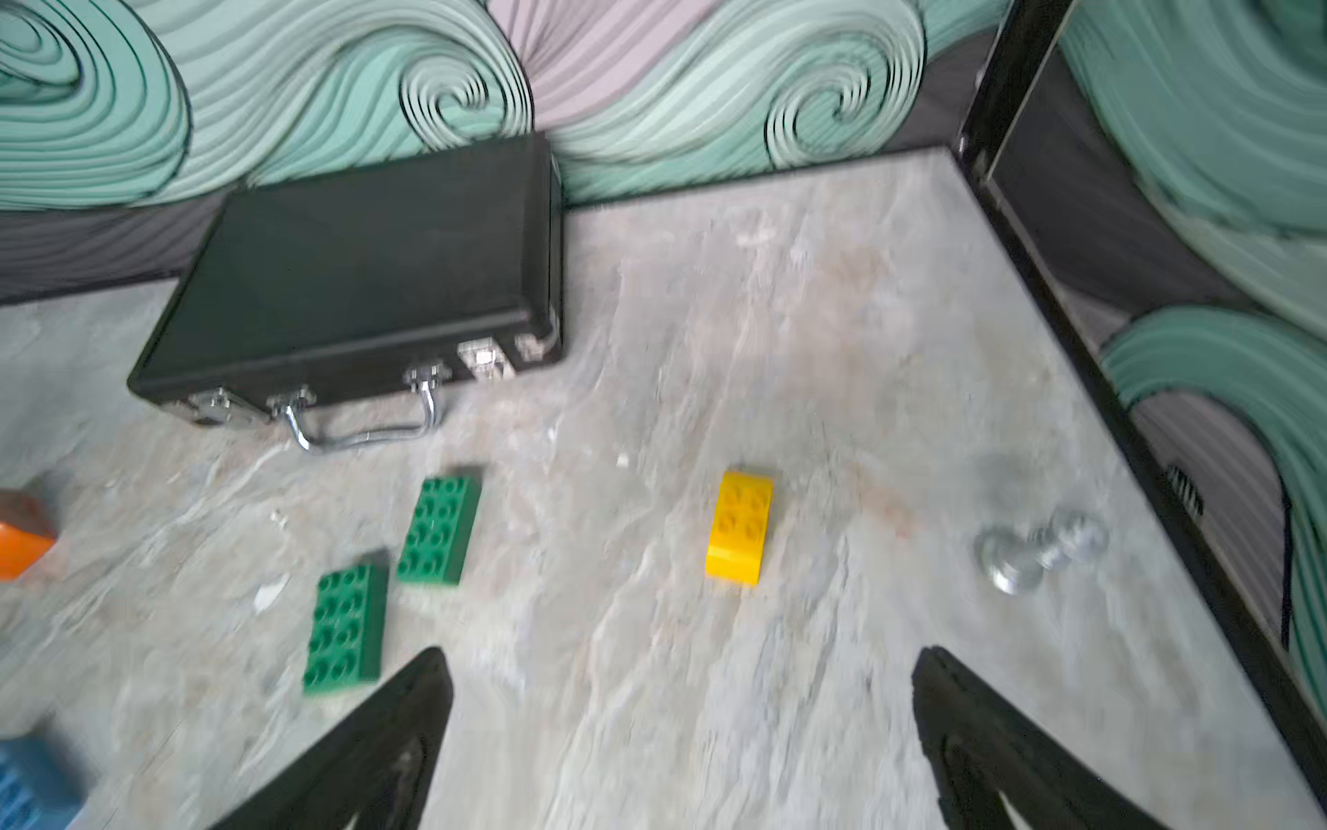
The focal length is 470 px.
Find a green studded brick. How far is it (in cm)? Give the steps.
Pixel: (439, 533)
Opposite edges: (413, 517), (471, 531)
Apparent size = sqrt((471 - 413)^2 + (531 - 517)^2) = 60 px
True size ≈ 3.8 cm
Depth = focal length * true size / apparent size = 470 * 3.8 / 60 = 29.8 cm
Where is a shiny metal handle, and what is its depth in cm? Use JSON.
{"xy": [363, 436], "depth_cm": 35.1}
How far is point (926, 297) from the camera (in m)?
0.37
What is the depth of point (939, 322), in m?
0.35
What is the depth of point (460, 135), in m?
0.43
